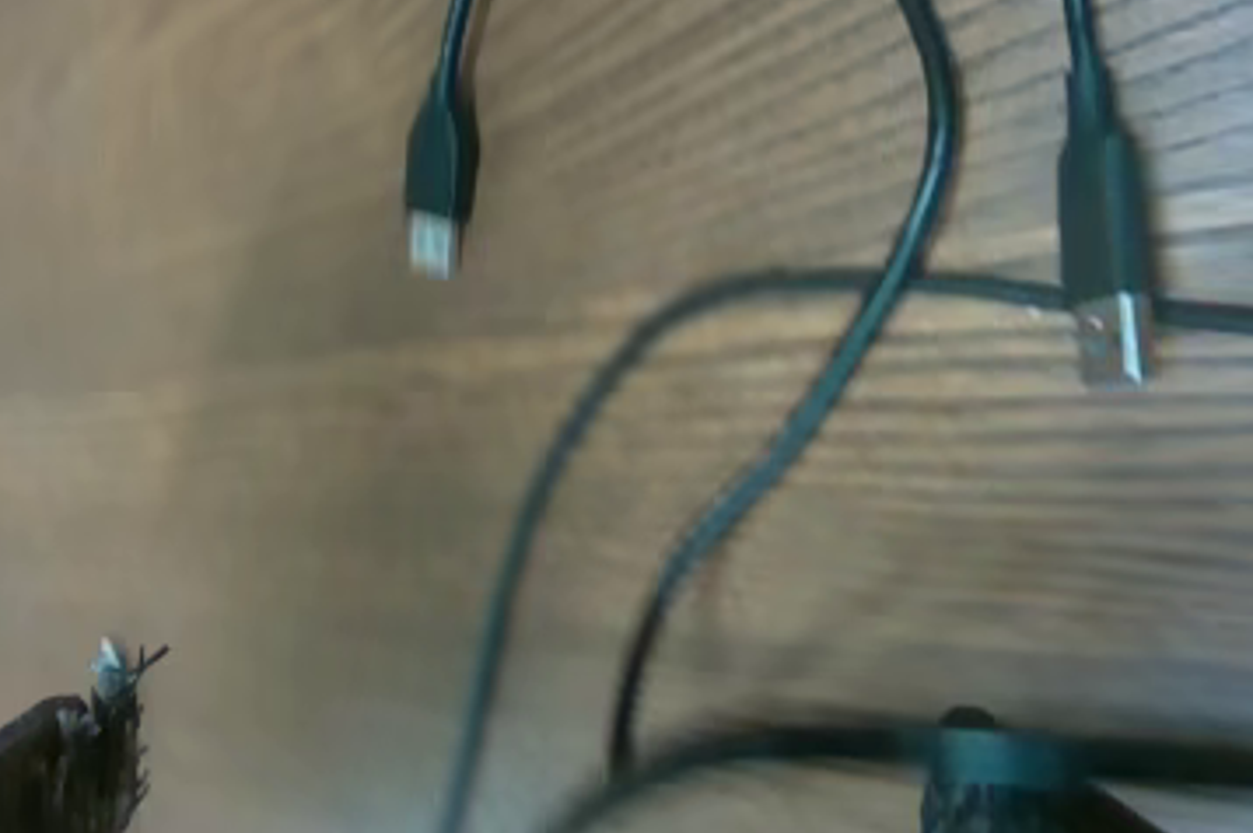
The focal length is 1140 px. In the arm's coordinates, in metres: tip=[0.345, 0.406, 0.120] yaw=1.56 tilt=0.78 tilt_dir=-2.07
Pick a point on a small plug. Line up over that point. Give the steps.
Small plug: pixel (442, 141)
Spot straight below the gripper: (1048, 499)
Offset right in the picture ≈ -0.141 m
Offset up in the picture ≈ 0.067 m
Picture right, in the arm's axes = (cos(yaw), sin(yaw)) = (cos(1.56), sin(1.56)) = (0.011, 1.000)
Picture up, in the arm's axes = (-sin(yaw), cos(yaw)) = (-1.000, 0.011)
Move = offset right × picture right + offset up × picture up = -0.141 × (0.011, 1.000) + 0.067 × (-1.000, 0.011) = (-0.069, -0.140) m
Goal = tip + move = (0.345, 0.406) + (-0.069, -0.140) = (0.276, 0.266) m
Length of the move = √((-0.069)² + (-0.140)²) = 0.156 m
Lined up before moving (within 0.02 m)? 0.156 ≥ 0.02, so no
